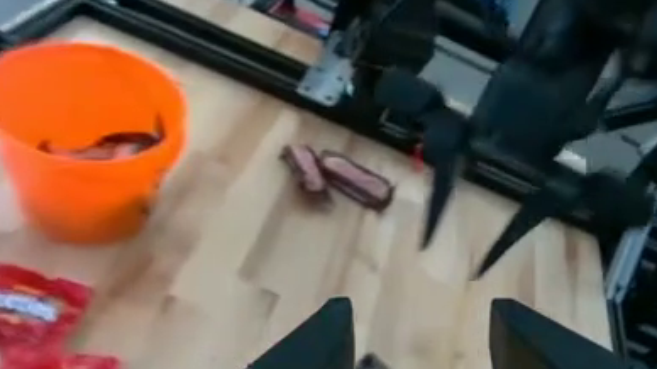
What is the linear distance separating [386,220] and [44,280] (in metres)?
0.34

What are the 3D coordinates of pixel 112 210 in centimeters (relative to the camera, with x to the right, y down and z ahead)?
(-17.1, 2.2, 45.1)

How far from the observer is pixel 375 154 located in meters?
0.69

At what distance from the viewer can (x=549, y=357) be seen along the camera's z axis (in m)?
0.07

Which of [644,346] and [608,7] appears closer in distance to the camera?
[608,7]

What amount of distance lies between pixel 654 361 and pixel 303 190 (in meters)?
0.62

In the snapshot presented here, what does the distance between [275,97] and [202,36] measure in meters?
0.13

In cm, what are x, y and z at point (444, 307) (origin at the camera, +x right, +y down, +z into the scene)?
(11.9, 12.5, 54.6)

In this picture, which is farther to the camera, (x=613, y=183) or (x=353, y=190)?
(x=353, y=190)

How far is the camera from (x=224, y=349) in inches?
17.60

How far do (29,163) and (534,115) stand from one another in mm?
341

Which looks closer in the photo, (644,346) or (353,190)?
(353,190)

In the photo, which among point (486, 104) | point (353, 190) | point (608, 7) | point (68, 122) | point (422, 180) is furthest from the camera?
point (422, 180)

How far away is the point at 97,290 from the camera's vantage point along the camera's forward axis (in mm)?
454

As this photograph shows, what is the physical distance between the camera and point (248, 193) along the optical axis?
580mm

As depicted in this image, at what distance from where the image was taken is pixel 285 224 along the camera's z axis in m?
0.57

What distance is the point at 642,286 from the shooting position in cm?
72.3

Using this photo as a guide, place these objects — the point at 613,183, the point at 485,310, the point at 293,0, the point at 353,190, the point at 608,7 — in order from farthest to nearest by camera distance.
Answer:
the point at 293,0, the point at 353,190, the point at 485,310, the point at 613,183, the point at 608,7

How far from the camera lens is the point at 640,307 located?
0.74 meters

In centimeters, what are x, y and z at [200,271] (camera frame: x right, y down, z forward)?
(-11.3, 7.8, 49.5)

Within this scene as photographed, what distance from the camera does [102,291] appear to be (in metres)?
0.46

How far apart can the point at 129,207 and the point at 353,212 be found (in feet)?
0.79

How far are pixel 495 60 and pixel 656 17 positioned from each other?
728 millimetres
